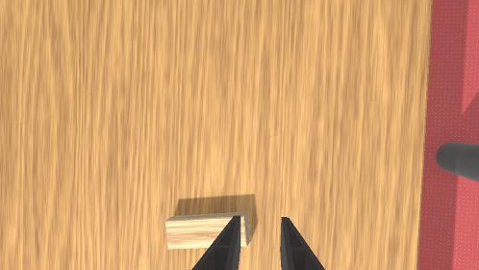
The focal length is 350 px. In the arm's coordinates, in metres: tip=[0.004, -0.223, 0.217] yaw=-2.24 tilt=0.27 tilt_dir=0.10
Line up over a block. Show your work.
Block: at (203, 229)
Spot straight below the gripper: (303, 170)
Gap right in the image ~ -0.112 m
Gap up in the image ~ -0.072 m
Image right, in the arm's axes = (cos(yaw), sin(yaw)) = (cos(-2.24), sin(-2.24)) = (-0.620, -0.784)
Image up, in the arm's axes = (-sin(yaw), cos(yaw)) = (0.784, -0.620)
Move = gap right * image right + gap up * image up = -0.112 * (-0.620, -0.784) + (-0.072) * (0.784, -0.620) = (0.013, 0.132) m
New position = tip + move = (0.004, -0.223) + (0.013, 0.132) = (0.017, -0.091) m
Length of the move = sqrt(0.013**2 + 0.132**2) = 0.133 m
Lined up already (within 0.02 m)? 0.133 >= 0.02, so no
